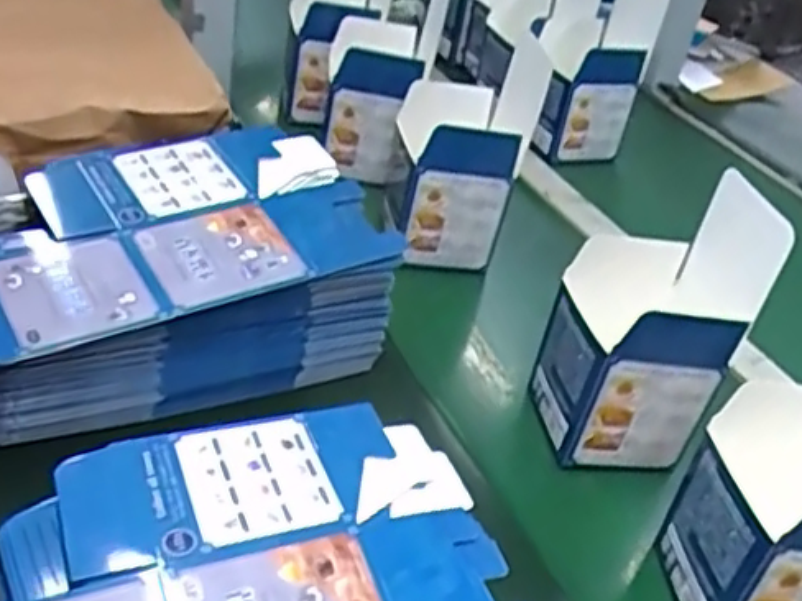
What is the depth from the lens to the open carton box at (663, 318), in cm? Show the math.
Edge pixels: (734, 168), (566, 467)
Actual span across the view ~ 21.4 cm
Span in pixels = sqrt((734 - 566)**2 + (467 - 168)**2) = 343 px
Focal length ~ 920 px
Distance = focal length * actual span / span in pixels = 920 * 21.4 / 343 = 57.4 cm
